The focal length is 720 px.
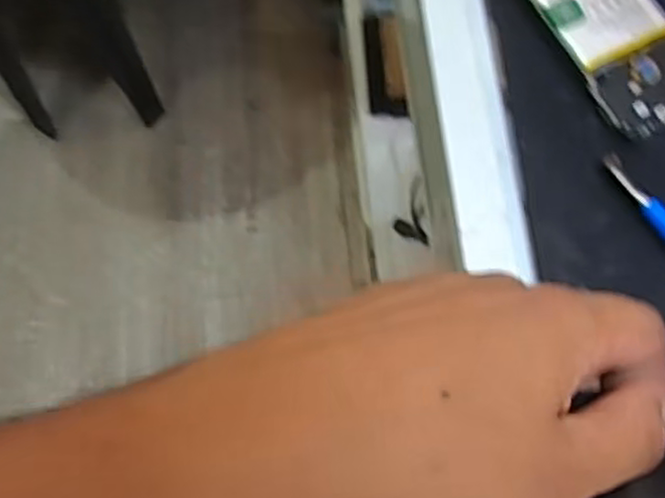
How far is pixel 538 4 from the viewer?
1.377 feet

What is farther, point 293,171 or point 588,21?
point 293,171

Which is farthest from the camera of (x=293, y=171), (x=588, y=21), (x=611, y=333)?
(x=293, y=171)

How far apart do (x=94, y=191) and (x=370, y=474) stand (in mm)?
1483

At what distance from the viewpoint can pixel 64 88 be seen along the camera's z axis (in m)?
1.608

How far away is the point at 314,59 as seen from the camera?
1.623 m

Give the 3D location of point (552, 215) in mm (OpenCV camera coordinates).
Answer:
(123, -19, 392)

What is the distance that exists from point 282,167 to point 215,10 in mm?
376

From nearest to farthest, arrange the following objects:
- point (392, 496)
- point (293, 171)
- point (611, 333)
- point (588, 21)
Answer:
1. point (392, 496)
2. point (611, 333)
3. point (588, 21)
4. point (293, 171)

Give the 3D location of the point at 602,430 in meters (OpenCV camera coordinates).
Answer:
(0.072, 0.049, 0.188)

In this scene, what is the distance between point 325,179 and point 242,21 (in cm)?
39.8

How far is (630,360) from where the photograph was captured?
211 mm

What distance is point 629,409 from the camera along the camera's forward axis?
196 mm

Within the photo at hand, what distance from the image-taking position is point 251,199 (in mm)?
1545

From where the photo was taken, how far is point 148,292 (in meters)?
1.511

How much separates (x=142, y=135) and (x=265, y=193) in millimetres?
296

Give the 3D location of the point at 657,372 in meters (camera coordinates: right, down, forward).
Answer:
(0.103, 0.039, 0.221)

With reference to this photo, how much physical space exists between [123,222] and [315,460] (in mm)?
1439

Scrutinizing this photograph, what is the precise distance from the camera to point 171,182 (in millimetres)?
1552

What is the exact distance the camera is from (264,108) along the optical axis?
5.235 feet

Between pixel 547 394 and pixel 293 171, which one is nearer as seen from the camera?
pixel 547 394

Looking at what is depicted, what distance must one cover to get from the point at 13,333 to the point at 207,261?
40.4 cm

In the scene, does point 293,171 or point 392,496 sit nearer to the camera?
point 392,496
